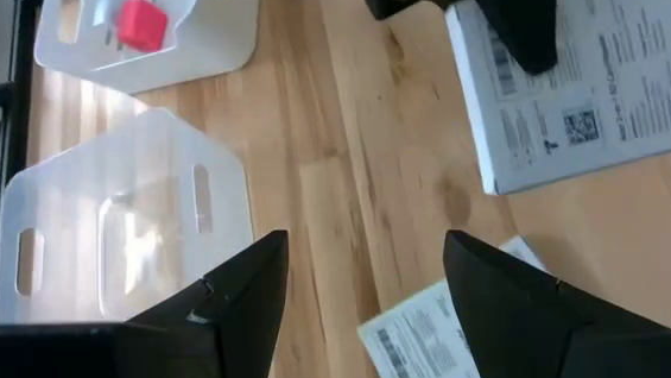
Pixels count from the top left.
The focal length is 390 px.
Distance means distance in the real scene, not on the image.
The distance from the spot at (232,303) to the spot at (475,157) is 22 centimetres.
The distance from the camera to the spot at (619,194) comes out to 21 centimetres.
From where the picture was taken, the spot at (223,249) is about 30 centimetres away.
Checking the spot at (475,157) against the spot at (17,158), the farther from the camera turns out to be the spot at (17,158).
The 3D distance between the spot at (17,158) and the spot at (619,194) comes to 60 centimetres.
